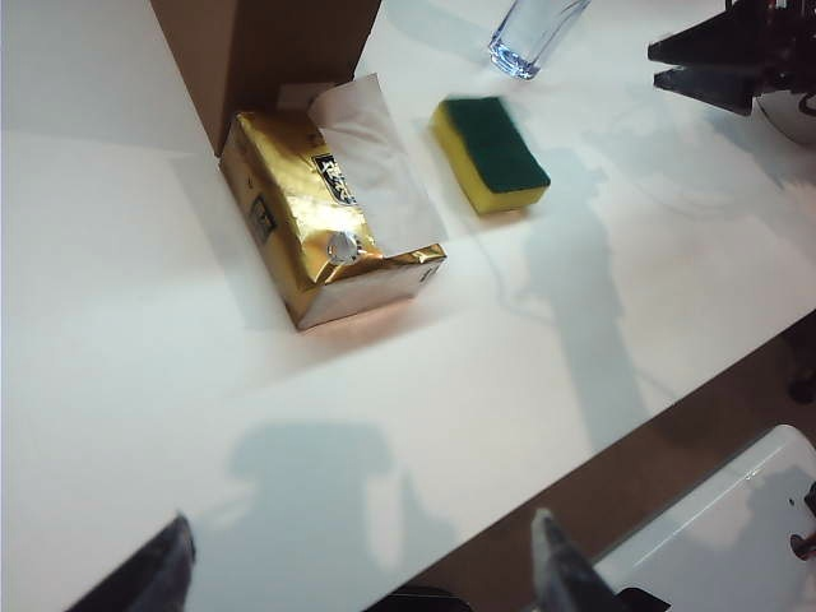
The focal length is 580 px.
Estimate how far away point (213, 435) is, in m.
0.329
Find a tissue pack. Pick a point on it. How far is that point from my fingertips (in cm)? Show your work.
Where the fingertips would meet: pixel (362, 539), depth ≈ 9.5 cm
Tissue pack: pixel (329, 270), depth ≈ 34.3 cm
Forward = object depth − fingertip depth = 34.3 − 9.5 = 24.8 cm
Right of the fingertips ≈ -4.4 cm
Down from the fingertips ≈ -6.0 cm
Straight-line distance = √(forward² + right² + down²) = √(24.8² + (-4.4)² + (-6.0)²) = 25.9 cm
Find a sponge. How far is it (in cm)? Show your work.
Location: (497, 171)
Opposite edges: (455, 99), (519, 206)
Size in pixels = √((519 − 455)² + (206 − 99)²) = 125 px
Real size ≈ 10.9 cm
Depth = focal length × real size ÷ size in pixels = 580 × 10.9 ÷ 125 = 50.6 cm
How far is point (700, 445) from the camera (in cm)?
53.6
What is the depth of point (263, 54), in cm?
34.9
